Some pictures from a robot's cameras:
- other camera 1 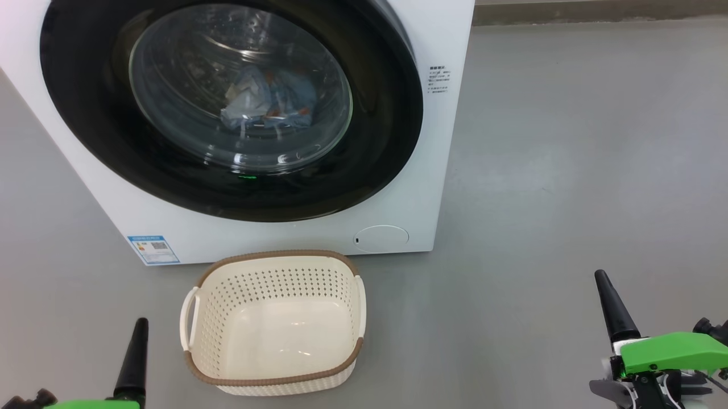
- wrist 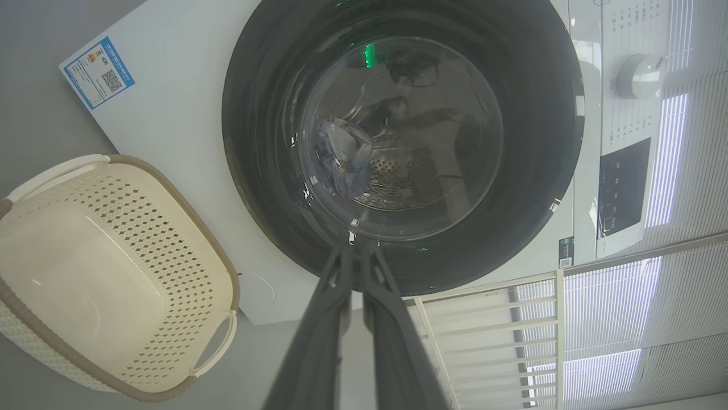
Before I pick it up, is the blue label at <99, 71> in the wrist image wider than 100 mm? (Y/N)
N

